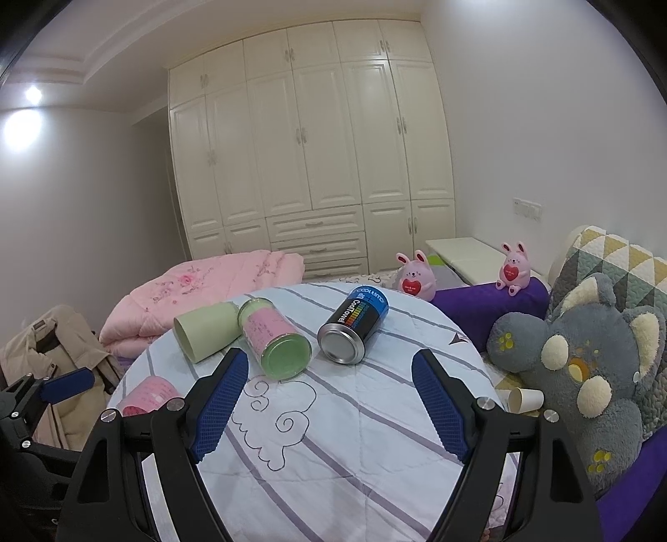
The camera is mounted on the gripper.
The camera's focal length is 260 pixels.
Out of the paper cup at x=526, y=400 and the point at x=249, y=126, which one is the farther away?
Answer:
the point at x=249, y=126
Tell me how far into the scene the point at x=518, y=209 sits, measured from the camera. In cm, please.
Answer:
around 104.8 centimeters
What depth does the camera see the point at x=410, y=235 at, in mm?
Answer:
around 2038 millimeters
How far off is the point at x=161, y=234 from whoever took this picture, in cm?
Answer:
around 290.1 centimeters
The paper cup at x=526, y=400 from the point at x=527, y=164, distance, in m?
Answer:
around 1.093 meters
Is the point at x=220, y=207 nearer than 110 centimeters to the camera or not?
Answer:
no
